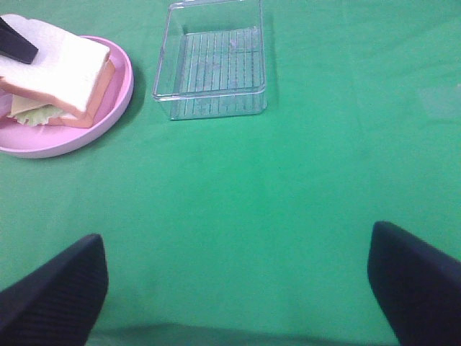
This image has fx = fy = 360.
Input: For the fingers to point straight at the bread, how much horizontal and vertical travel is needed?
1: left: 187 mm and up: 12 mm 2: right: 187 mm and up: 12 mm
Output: 1: left: 187 mm and up: 12 mm
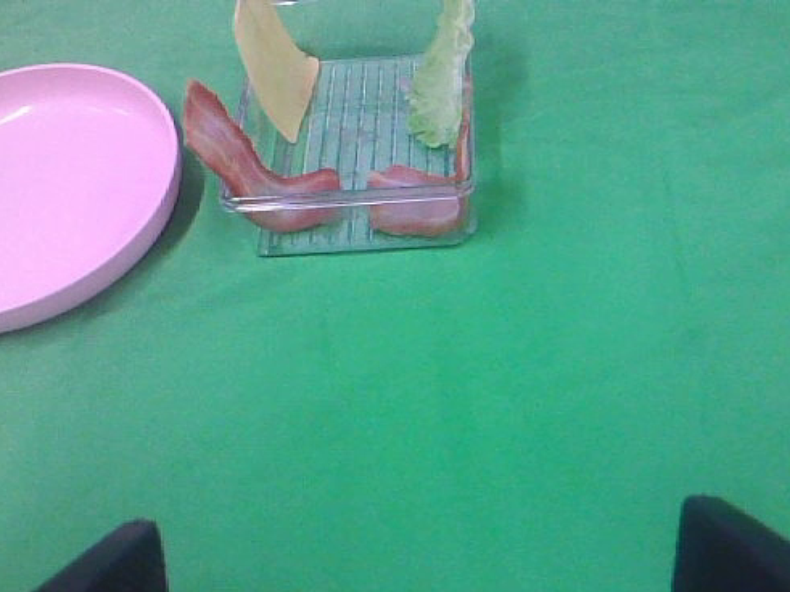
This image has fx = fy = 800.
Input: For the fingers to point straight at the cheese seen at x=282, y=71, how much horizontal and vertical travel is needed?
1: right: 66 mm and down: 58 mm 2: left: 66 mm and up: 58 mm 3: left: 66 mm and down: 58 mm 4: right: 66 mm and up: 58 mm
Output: 2: left: 66 mm and up: 58 mm
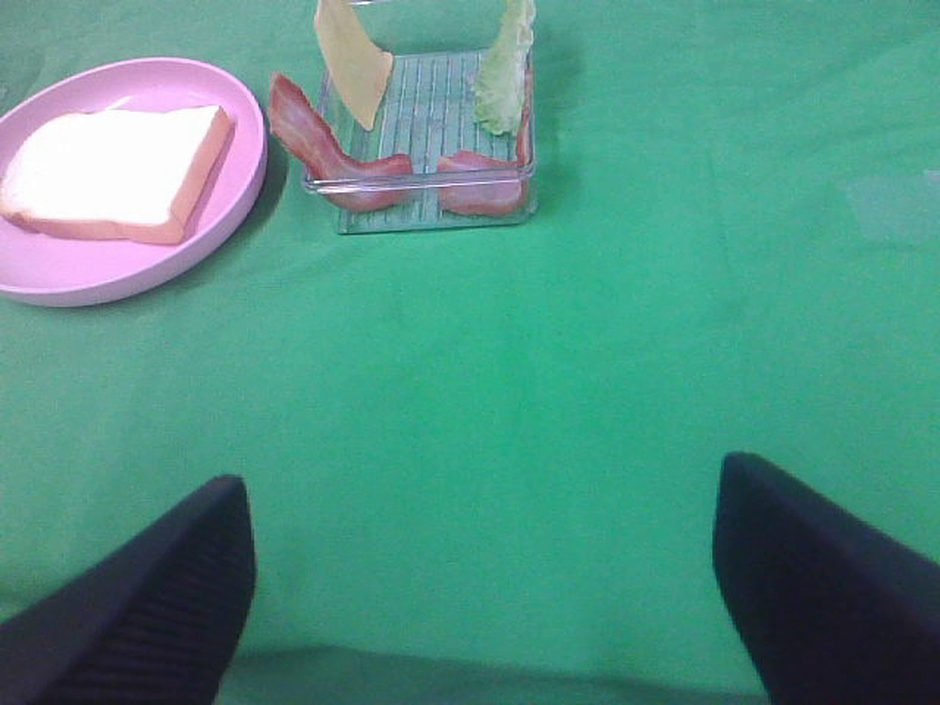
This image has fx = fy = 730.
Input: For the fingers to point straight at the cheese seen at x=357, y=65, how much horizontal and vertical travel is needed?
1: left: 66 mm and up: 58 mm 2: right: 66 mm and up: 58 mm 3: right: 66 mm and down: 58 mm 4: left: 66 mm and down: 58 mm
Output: 1: left: 66 mm and up: 58 mm
